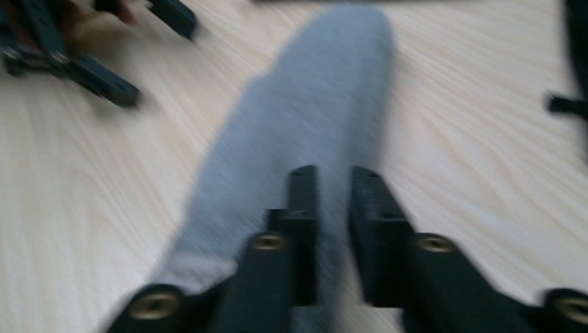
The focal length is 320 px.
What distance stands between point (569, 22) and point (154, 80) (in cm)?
30.0

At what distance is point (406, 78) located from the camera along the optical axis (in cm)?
21.3

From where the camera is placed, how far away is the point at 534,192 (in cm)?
15.8

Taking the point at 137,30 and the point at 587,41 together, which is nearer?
the point at 587,41

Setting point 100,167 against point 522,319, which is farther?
point 100,167

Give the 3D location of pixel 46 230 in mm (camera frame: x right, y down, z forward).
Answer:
(-142, 37, 185)

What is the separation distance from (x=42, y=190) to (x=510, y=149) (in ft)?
0.921

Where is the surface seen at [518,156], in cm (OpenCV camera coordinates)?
(12.2, -0.5, 17.0)

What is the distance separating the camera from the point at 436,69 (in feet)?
0.702

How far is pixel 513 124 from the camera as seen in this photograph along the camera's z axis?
7.17 inches

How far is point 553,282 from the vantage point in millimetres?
135

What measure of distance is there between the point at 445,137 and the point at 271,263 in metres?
0.155

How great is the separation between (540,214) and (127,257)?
20.8 cm

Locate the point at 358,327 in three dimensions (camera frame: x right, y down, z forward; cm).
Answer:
(2.7, 6.6, 13.1)

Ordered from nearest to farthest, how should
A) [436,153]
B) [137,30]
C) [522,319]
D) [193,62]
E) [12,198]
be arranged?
[522,319], [436,153], [12,198], [193,62], [137,30]

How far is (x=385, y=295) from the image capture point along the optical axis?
7.3 centimetres

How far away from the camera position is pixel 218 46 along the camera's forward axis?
10.25 inches

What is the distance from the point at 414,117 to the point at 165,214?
0.514ft

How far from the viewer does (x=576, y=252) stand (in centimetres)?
14.0

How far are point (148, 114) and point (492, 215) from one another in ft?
0.728

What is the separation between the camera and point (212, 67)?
246 millimetres

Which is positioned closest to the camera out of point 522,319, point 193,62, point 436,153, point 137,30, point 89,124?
point 522,319

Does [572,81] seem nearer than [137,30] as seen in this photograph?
Yes
